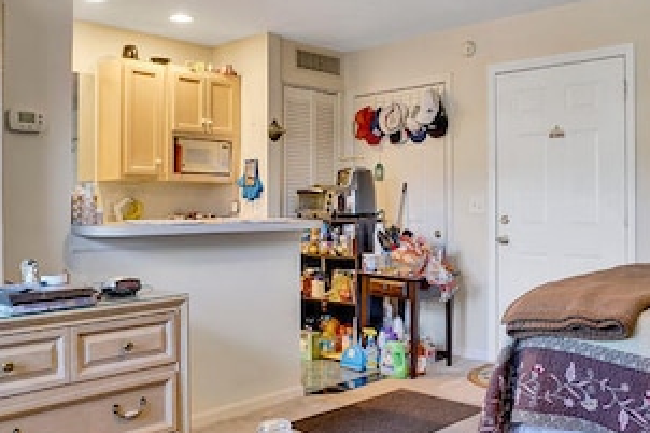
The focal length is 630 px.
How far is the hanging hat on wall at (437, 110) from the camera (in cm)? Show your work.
Edge pixels: (440, 92), (433, 138)
True size ~ 34.7 cm
Size in pixels = sqrt((440 - 433)**2 + (138 - 92)**2) = 47 px
Depth = focal length * true size / size in pixels = 630 * 34.7 / 47 = 465.1 cm
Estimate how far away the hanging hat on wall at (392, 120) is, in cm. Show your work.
Edge pixels: (393, 102), (392, 144)
True size ~ 33.8 cm
Size in pixels = sqrt((393 - 392)**2 + (144 - 102)**2) = 42 px
Depth = focal length * true size / size in pixels = 630 * 33.8 / 42 = 507.0 cm
